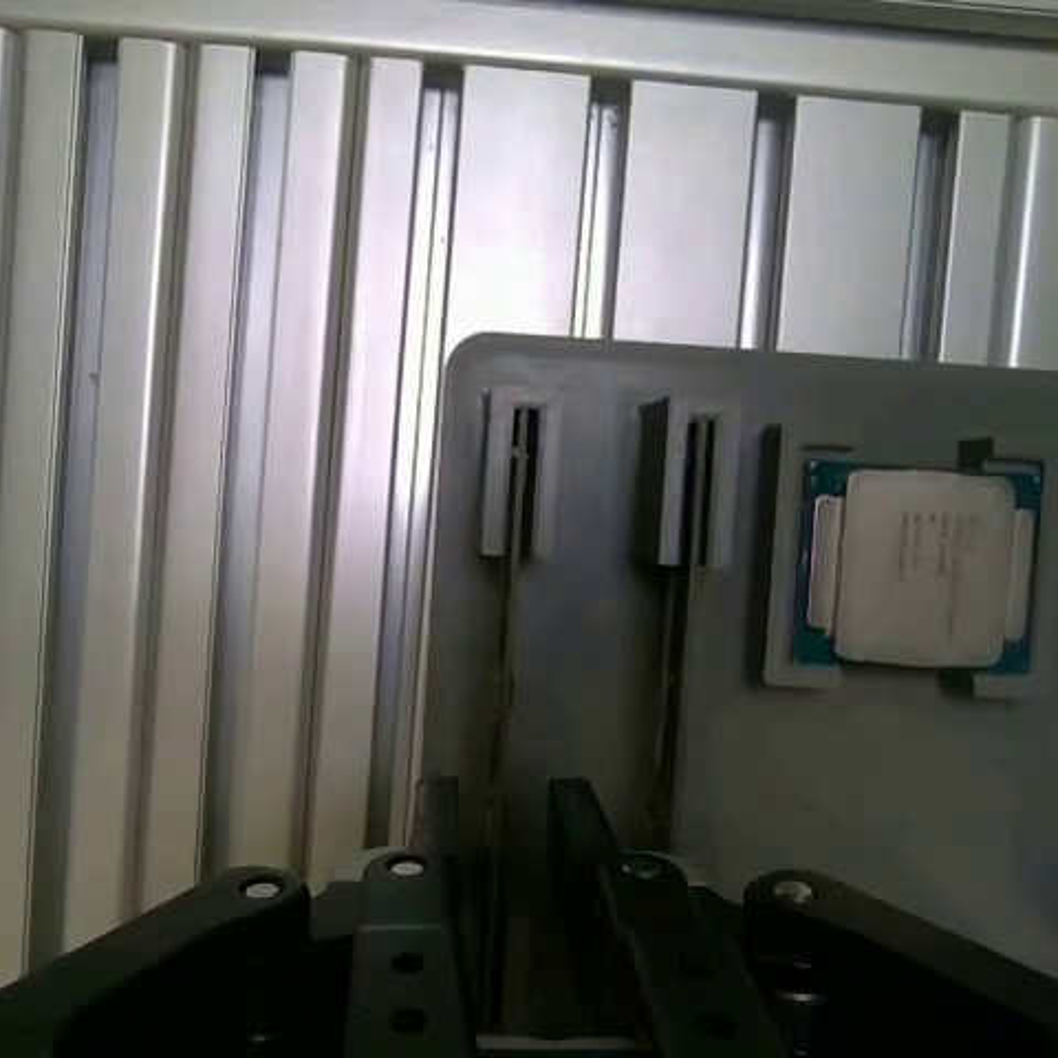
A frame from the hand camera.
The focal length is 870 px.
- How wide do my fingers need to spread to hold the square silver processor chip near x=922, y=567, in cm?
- approximately 3.9 centimetres
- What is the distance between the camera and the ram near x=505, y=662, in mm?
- approximately 196 millimetres
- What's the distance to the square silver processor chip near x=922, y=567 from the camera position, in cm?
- approximately 18.7 centimetres
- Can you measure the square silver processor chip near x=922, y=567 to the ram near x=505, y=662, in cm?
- approximately 9.3 centimetres
